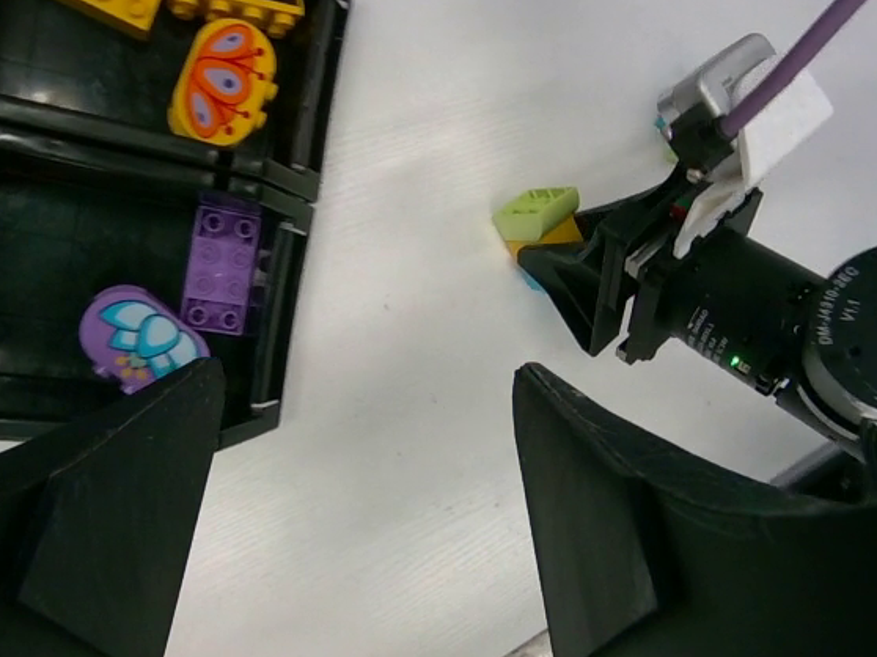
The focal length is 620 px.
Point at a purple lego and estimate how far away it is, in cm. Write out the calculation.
Location: (135, 341)
Edge pixels: (88, 355), (173, 314)
Apparent span = √((173 − 88)² + (355 − 314)²) = 94 px
Actual span ≈ 4.2 cm
Depth = focal length × actual span / apparent span = 620 × 4.2 / 94 = 27.7 cm
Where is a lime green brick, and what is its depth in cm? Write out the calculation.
Location: (538, 211)
Edge pixels: (503, 236), (569, 187)
Apparent span = √((569 − 503)² + (236 − 187)²) = 82 px
Actual span ≈ 4.8 cm
Depth = focal length × actual span / apparent span = 620 × 4.8 / 82 = 36.3 cm
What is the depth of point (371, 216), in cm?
36.5
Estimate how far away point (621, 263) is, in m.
0.271
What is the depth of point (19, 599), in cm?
6.9
